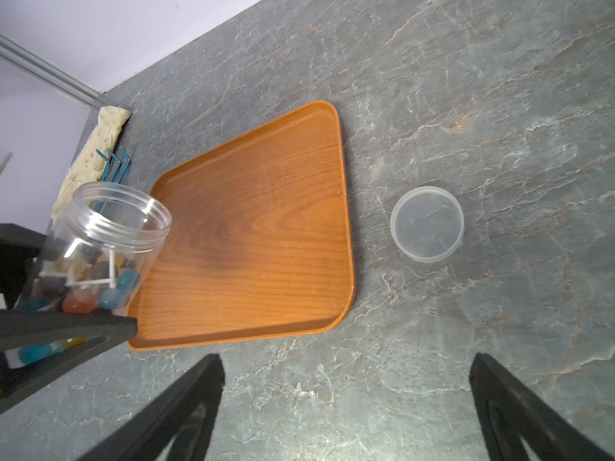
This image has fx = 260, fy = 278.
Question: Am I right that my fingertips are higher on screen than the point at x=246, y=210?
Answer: no

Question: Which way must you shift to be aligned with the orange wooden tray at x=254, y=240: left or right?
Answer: left

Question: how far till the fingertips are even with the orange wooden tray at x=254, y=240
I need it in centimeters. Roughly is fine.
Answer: 18cm

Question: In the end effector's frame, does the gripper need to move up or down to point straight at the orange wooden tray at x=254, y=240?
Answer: down

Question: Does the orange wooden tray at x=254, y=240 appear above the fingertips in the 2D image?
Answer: yes

